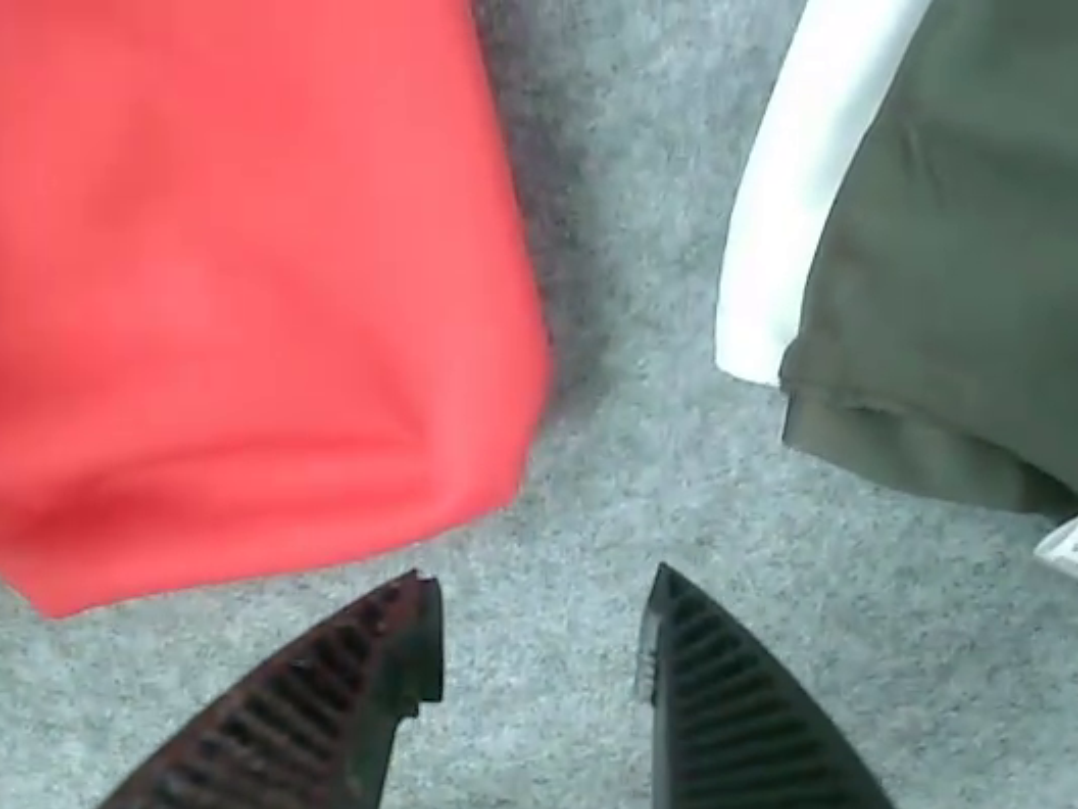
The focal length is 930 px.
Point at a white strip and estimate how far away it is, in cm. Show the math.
Position in the image: (799, 184)
Edges: (750, 156), (837, 190)
Apparent span = √((837 - 750)² + (190 - 156)²) = 93 px
True span ≈ 1.7 cm
Depth = focal length × true span / apparent span = 930 × 1.7 / 93 = 17.0 cm
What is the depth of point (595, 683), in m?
0.24
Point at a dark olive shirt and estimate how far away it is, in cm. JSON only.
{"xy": [995, 246], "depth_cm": 15.2}
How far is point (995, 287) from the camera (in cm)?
15.3
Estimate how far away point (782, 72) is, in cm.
16.6
